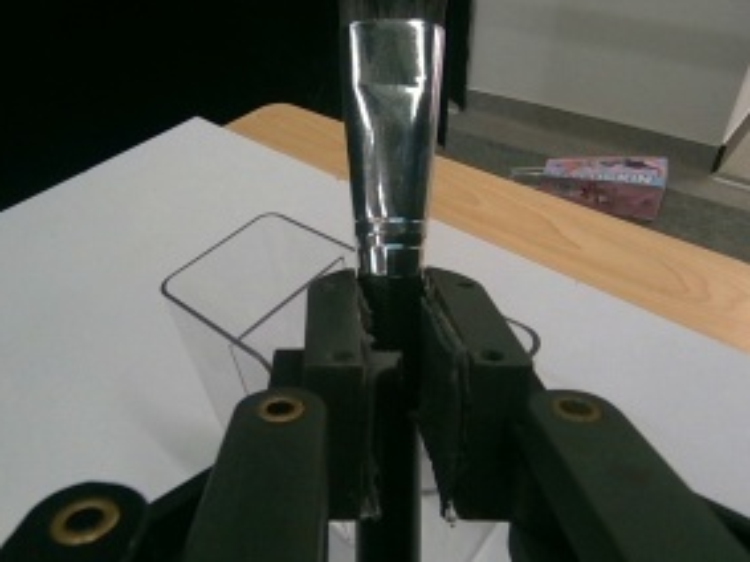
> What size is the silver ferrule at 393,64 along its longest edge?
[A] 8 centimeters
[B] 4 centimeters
[B] 4 centimeters
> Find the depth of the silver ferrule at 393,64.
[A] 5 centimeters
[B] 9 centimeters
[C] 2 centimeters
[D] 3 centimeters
[B] 9 centimeters
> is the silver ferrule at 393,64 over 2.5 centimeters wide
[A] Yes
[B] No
[B] No
